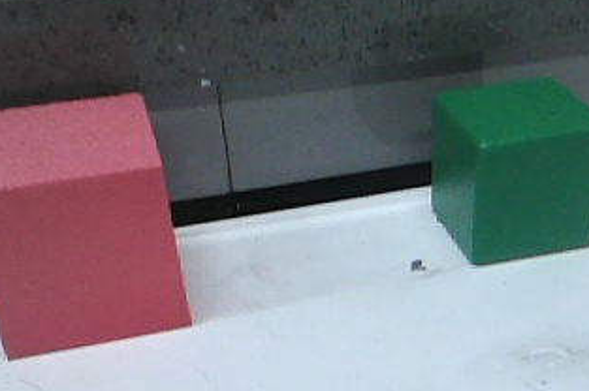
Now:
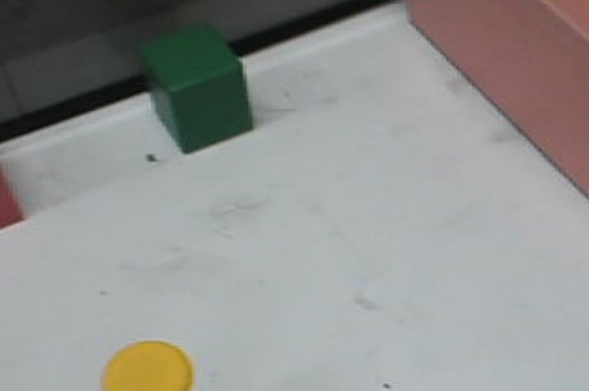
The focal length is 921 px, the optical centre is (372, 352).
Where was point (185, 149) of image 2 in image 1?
[476, 260]
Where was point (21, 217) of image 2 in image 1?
[189, 321]
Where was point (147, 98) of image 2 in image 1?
[426, 192]
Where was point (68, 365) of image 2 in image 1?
out of view
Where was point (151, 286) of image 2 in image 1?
out of view
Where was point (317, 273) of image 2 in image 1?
out of view
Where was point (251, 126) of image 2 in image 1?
out of view
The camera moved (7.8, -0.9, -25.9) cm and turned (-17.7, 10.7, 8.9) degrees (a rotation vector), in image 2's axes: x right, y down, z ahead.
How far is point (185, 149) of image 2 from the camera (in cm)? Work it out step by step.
Match in image 1: (476, 260)
Lens distortion: small
Corrected for the turn = (476, 260) rotated by (17.7, -10.7, -8.9) degrees = (264, -49)
Parallax in y = -49 - 149 = -198 px
Pixels from centre = -49 - 352 = -401 px
Depth = (focal length * move down - pixels from centre * move ahead) / parallax = (921 * (-0.9) - (-401) * (-25.9)) / (-198) = (-828.9 - 10385.9) / (-198) = -11214.8 / (-198) = 56.6 cm
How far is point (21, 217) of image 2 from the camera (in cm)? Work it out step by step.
Match in image 1: (189, 321)
Lens distortion: small
Corrected for the turn = (189, 321) rotated by (17.7, -10.7, -8.9) degrees = (-43, 61)
Parallax in y = 61 - 217 = -156 px
Pixels from centre = 61 - 352 = -291 px
Depth = (focal length * move down - pixels from centre * move ahead) / parallax = (921 * (-0.9) - (-291) * (-25.9)) / (-156) = (-828.9 - 7536.9) / (-156) = -8365.8 / (-156) = 53.6 cm
